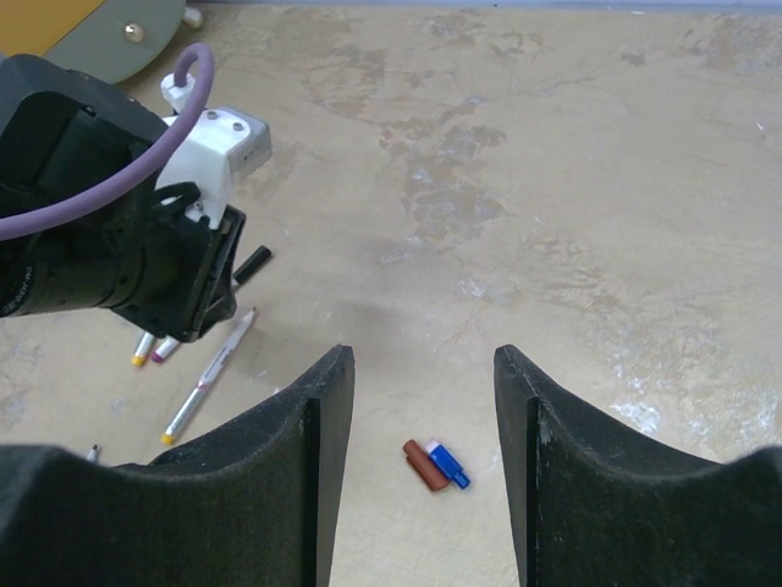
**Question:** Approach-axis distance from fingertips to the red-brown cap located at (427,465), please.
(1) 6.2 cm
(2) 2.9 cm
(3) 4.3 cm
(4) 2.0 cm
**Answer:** (1)

